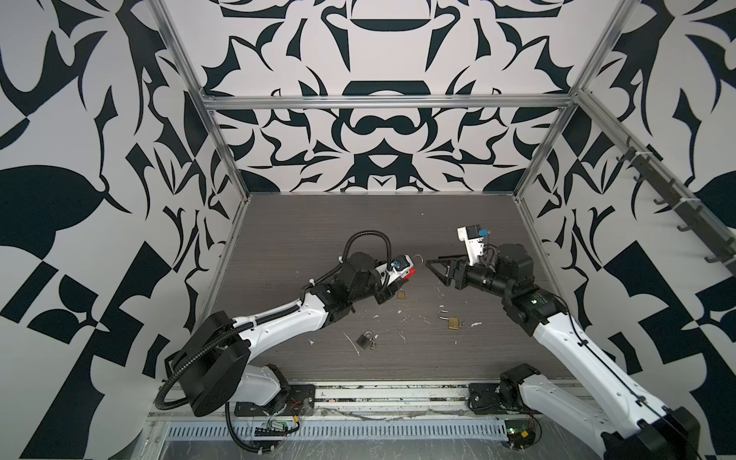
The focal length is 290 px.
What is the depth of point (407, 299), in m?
0.95
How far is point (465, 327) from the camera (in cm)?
88.2
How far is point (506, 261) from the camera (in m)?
0.58
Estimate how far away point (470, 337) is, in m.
0.87
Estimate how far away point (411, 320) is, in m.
0.90
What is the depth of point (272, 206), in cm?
125.4
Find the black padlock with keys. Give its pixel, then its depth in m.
(366, 340), 0.850 m
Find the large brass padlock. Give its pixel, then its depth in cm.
(453, 322), 88.2 cm
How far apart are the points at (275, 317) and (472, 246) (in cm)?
44.7
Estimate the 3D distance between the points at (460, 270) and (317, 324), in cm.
33.0
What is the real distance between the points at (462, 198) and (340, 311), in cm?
86.3
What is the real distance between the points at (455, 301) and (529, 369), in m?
0.29
